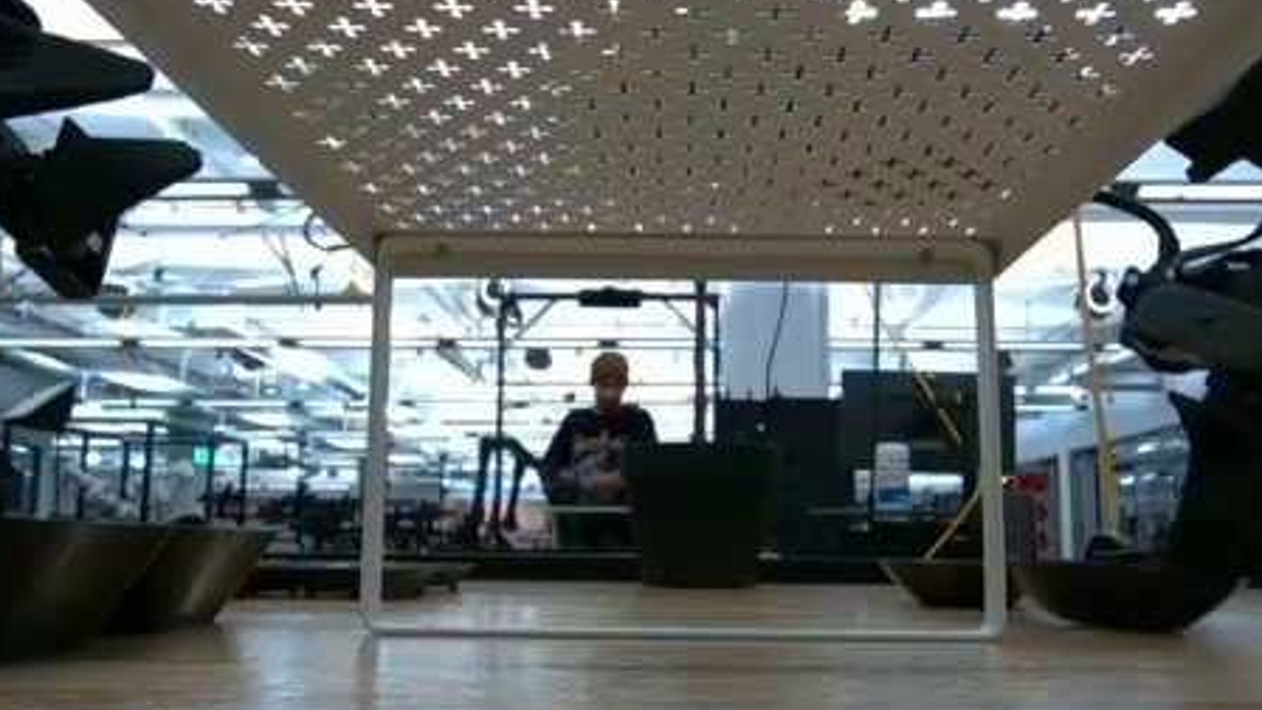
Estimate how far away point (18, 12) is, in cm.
40.3
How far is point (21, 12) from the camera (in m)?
0.405
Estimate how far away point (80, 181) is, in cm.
38.7
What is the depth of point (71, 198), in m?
0.385
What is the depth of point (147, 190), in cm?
38.8
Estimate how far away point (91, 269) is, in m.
0.441
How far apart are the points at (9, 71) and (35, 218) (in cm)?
7.4
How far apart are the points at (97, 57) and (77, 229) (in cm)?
8.4
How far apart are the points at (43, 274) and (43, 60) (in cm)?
11.7
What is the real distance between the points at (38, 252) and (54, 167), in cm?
4.0
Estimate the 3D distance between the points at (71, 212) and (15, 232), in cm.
3.5
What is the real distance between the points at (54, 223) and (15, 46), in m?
0.076
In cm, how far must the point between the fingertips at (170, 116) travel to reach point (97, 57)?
3.2
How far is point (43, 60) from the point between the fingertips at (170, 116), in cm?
4.4
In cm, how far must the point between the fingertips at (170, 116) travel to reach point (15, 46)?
5.2
